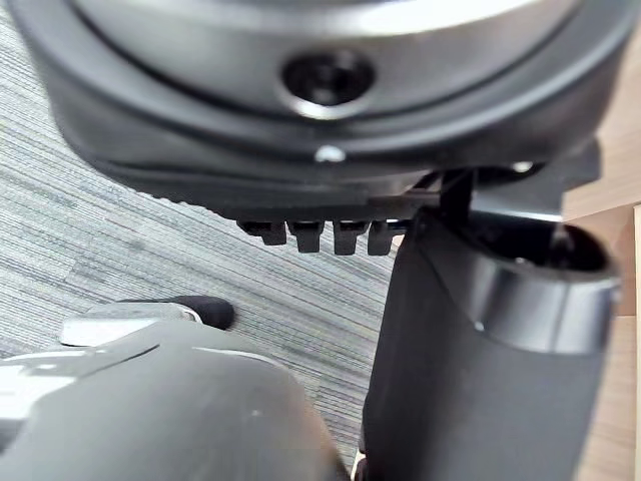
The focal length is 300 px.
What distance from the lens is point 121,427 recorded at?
7.7 cm

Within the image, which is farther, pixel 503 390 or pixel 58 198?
pixel 58 198

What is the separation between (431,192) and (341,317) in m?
0.597

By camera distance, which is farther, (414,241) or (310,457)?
(310,457)

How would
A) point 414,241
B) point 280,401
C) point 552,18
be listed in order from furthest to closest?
point 280,401, point 414,241, point 552,18

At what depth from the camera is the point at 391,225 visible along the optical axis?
113 millimetres

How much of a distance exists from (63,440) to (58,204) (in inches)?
23.39

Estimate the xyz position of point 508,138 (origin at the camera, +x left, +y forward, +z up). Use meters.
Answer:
(-0.025, 0.044, 0.018)

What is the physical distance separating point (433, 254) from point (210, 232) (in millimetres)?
590

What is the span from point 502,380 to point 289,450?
6.4 centimetres

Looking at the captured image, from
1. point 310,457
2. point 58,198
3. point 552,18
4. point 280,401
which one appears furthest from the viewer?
point 58,198

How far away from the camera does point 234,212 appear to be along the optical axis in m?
0.089

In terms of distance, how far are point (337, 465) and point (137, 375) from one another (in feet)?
0.247

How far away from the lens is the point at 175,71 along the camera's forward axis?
0.039 m

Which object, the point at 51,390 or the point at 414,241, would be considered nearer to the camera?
the point at 414,241

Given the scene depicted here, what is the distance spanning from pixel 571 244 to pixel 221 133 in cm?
5.6

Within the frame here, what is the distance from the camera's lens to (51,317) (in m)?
0.474

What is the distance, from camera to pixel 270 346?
587mm

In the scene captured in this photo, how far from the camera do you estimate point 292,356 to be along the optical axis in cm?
59.9

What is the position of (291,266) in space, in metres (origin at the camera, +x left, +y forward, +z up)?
(0.090, 0.626, -0.016)

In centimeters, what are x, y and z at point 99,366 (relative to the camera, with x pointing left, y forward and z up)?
(9.0, 11.5, -4.1)

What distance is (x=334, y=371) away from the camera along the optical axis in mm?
625

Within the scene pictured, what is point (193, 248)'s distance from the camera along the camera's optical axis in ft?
1.850
